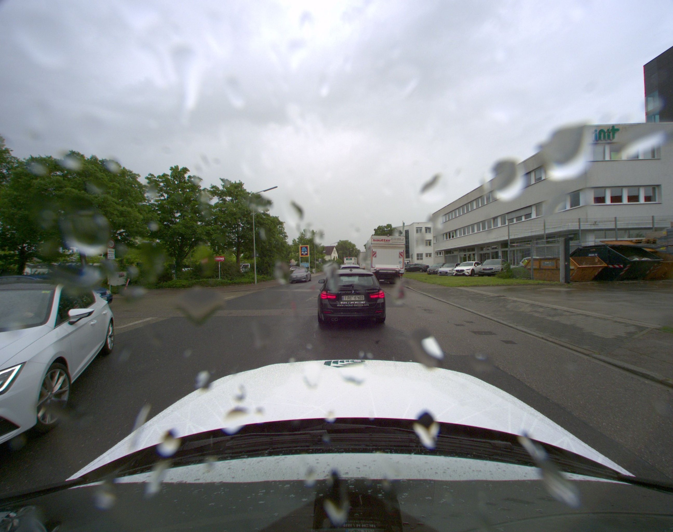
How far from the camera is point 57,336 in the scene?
2698mm

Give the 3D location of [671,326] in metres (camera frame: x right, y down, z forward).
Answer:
(6.96, 1.30, 5.31)

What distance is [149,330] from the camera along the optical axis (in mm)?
6434

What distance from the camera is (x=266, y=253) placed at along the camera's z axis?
30681 millimetres

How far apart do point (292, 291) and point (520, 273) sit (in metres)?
17.5

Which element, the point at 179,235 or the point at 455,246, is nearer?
the point at 179,235

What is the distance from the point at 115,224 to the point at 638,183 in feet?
127

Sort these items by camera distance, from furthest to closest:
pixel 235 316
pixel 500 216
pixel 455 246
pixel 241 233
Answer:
1. pixel 455 246
2. pixel 500 216
3. pixel 241 233
4. pixel 235 316

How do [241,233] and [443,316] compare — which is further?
[241,233]

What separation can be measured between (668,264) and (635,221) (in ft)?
33.4

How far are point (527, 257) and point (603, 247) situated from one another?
3.61 m

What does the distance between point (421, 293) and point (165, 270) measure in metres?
21.4

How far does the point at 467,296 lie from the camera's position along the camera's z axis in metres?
11.7

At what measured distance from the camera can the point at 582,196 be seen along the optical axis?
21.8 metres

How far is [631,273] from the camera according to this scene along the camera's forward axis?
13.9 meters

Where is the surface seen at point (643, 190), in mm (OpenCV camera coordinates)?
(28595, -6954, 23848)

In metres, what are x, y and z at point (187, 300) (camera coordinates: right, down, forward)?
(-7.80, 1.79, 12.79)

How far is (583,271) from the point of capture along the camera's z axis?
14.1 meters

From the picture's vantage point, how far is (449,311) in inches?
330

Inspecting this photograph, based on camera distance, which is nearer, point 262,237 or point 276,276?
point 262,237

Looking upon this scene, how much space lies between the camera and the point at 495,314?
309 inches

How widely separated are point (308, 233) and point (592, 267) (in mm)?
58593

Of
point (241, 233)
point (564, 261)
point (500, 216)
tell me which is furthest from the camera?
point (500, 216)
